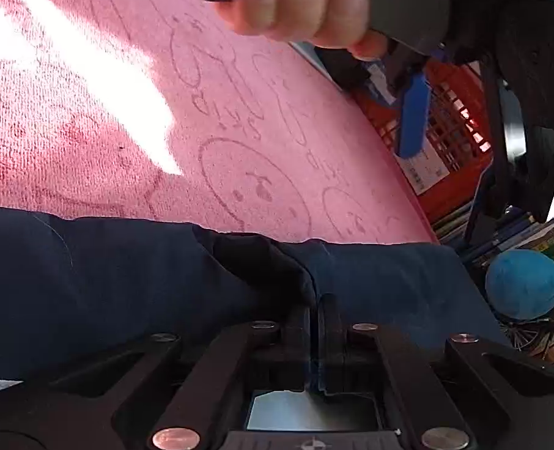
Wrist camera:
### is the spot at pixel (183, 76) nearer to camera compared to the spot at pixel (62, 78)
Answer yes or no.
No.

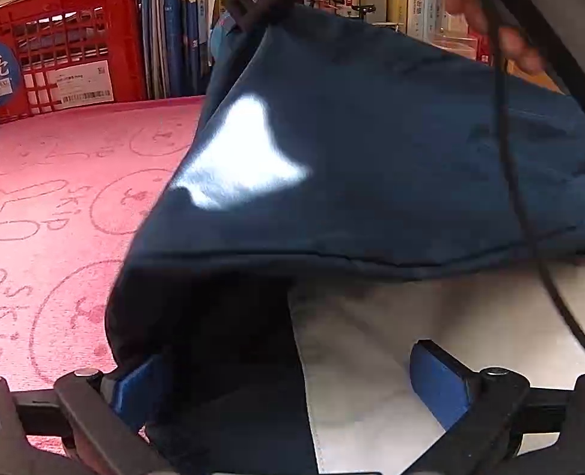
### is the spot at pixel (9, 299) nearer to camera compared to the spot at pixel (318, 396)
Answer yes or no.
No.

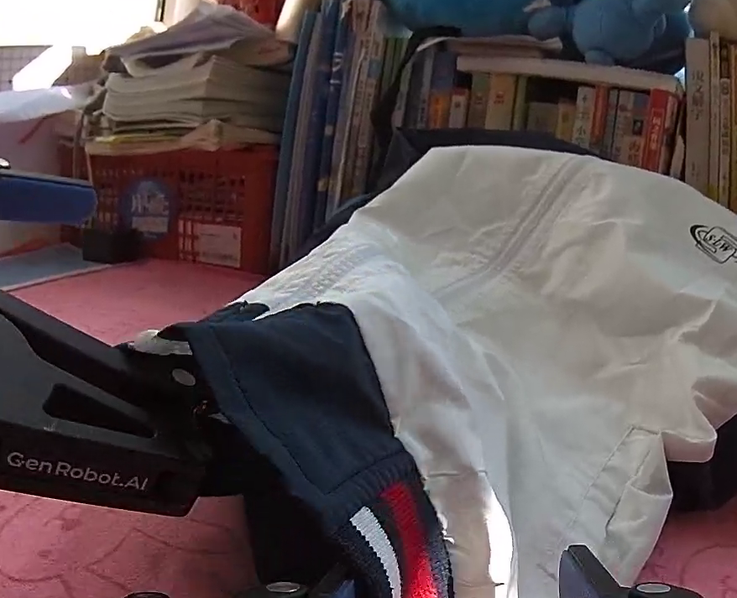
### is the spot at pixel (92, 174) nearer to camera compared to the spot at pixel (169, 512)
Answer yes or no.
No.

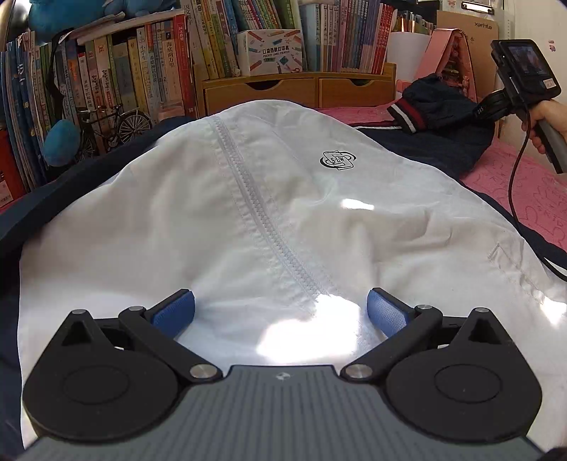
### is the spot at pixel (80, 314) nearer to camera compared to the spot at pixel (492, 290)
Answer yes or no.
Yes.

